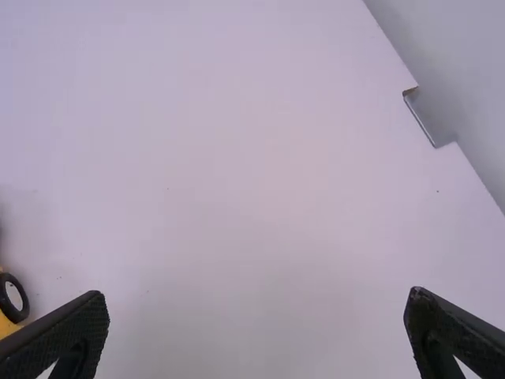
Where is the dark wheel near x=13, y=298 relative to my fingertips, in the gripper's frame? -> 120 mm left, 41 mm down, 44 mm forward.
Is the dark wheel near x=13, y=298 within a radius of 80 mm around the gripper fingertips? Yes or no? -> No.
